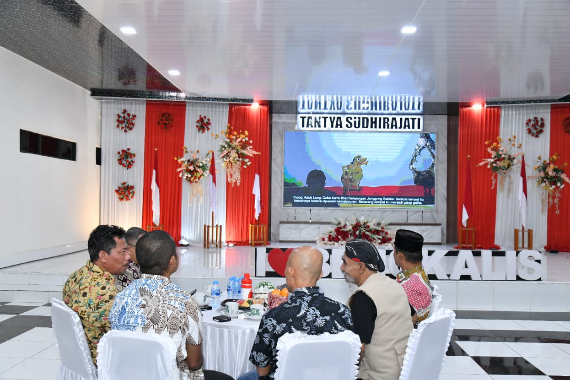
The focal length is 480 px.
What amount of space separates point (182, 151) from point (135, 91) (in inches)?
67.3

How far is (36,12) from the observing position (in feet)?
20.5

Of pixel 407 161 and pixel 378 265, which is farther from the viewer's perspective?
pixel 407 161

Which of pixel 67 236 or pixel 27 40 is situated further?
pixel 67 236

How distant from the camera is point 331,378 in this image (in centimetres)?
210

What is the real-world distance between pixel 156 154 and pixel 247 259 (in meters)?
3.96

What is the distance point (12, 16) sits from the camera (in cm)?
642

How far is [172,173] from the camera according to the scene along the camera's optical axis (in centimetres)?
1136

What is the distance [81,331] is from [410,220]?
1030cm

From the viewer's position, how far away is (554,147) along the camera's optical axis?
427 inches

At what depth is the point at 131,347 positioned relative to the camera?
82.1 inches

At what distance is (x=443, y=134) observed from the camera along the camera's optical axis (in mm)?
11991

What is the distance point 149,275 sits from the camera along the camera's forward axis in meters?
2.28

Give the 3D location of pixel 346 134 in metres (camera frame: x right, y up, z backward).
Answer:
(1.54, 1.39, -12.08)

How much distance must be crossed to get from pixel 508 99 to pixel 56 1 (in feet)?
29.8

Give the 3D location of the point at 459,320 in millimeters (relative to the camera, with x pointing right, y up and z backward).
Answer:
(2156, -1609, -5881)

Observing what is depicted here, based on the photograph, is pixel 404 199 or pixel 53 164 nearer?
pixel 53 164

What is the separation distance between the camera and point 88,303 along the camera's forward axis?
8.64 feet

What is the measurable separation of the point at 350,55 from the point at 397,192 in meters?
5.38

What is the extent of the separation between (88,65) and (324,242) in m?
5.37

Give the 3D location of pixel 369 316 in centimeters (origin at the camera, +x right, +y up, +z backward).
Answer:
(42, -63, -238)

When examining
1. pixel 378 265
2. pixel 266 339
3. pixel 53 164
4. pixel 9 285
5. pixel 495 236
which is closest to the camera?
pixel 266 339

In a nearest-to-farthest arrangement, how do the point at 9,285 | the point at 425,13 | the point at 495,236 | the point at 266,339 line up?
the point at 266,339 < the point at 425,13 < the point at 9,285 < the point at 495,236
